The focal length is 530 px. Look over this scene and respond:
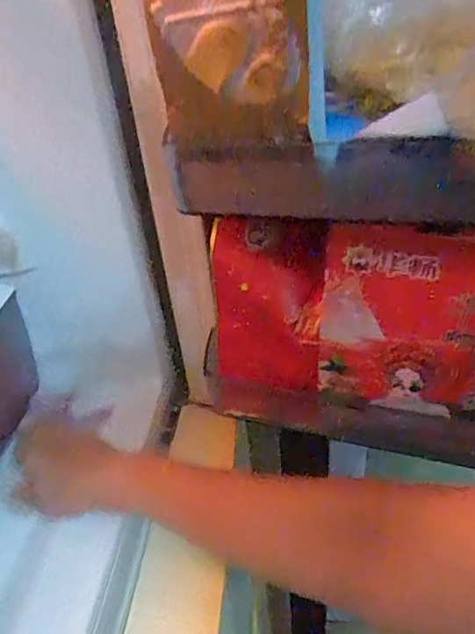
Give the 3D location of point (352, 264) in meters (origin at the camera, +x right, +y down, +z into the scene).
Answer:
(0.072, -0.031, 0.341)

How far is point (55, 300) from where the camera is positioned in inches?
20.69

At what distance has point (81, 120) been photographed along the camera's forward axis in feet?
1.489

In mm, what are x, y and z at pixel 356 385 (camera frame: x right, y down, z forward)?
(84, 50, 372)

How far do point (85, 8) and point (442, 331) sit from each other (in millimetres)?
352

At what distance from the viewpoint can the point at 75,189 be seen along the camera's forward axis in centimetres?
47.9

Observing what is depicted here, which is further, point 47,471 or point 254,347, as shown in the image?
point 47,471

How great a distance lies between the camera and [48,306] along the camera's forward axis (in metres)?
0.526

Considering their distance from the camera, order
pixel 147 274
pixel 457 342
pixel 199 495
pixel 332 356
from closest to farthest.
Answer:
1. pixel 457 342
2. pixel 332 356
3. pixel 199 495
4. pixel 147 274

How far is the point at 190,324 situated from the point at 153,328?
59 millimetres

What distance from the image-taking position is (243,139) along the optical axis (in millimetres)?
311

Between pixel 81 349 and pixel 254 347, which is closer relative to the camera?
pixel 254 347

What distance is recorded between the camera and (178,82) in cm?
31.1

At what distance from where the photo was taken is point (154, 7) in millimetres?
295

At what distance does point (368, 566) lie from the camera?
0.347 metres

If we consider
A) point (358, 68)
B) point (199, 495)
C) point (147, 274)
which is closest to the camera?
point (358, 68)

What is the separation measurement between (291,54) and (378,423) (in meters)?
0.241

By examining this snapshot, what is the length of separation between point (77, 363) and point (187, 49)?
348 millimetres

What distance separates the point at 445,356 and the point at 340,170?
134 millimetres

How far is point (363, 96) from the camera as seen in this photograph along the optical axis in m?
0.285

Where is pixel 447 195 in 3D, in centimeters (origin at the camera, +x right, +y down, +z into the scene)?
(10.8, -6.1, 28.7)

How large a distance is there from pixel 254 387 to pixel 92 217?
8.61 inches

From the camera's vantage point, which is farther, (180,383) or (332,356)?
(180,383)
